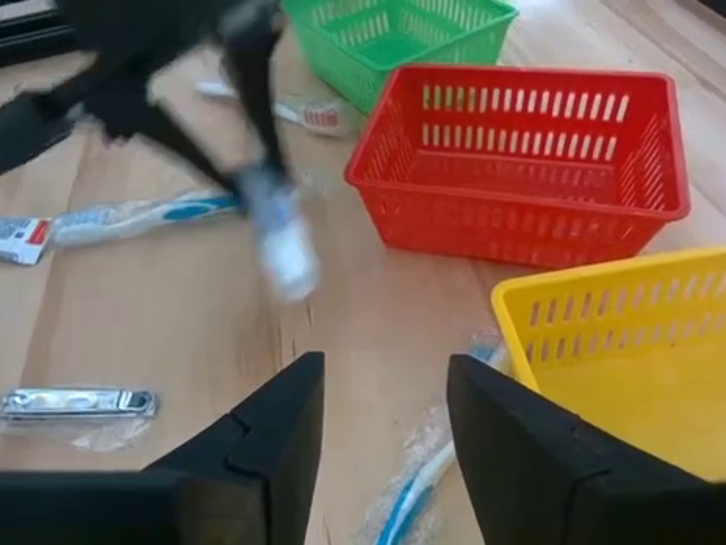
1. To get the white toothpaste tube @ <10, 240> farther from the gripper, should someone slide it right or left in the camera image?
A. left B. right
A
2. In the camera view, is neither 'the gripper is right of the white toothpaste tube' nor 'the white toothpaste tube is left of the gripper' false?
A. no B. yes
B
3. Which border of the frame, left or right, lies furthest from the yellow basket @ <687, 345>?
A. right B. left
B
